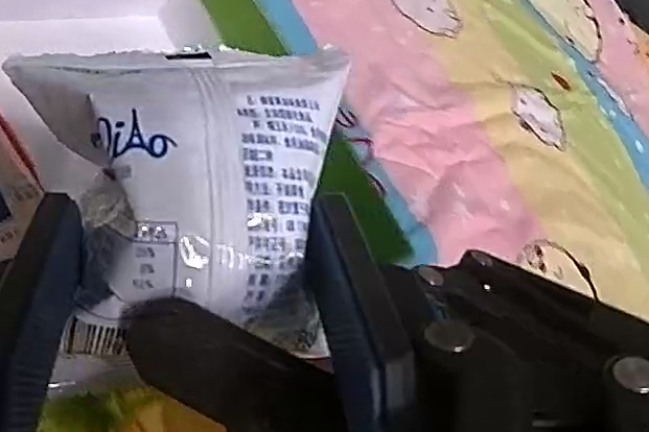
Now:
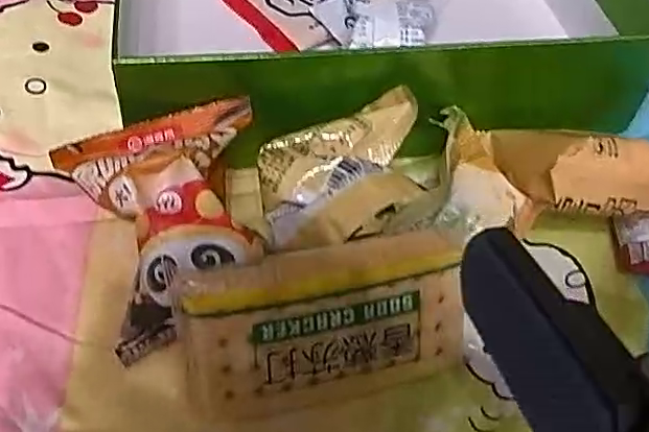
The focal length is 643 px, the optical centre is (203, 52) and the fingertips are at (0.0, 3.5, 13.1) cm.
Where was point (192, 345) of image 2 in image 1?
out of view
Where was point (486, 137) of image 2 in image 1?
[154, 419]
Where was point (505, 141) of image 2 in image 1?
[179, 423]
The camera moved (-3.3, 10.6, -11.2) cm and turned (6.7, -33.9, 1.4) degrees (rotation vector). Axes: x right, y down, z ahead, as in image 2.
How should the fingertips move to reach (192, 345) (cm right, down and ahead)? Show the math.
Match in image 1: out of view, so can't triangulate
Depth: about 20.2 cm
Right of the camera: about -0.3 cm
Down from the camera: about 10.0 cm
From the fingertips = (right, down, depth) - fingertips = (-0.3, 10.0, 20.2) - (0.0, 3.5, 13.1) = (-0.3, 6.5, 7.1) cm
Between the fingers? no
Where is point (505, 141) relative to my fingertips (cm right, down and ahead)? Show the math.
Match in image 1: (179, 423)
Lens distortion: too large to triangulate
Depth: about 25.3 cm
Right of the camera: about 13.0 cm
Down from the camera: about 3.9 cm
From the fingertips = (right, down, depth) - fingertips = (13.0, 3.9, 25.3) - (0.0, 3.5, 13.1) = (13.0, 0.4, 12.2) cm
Between the fingers? no
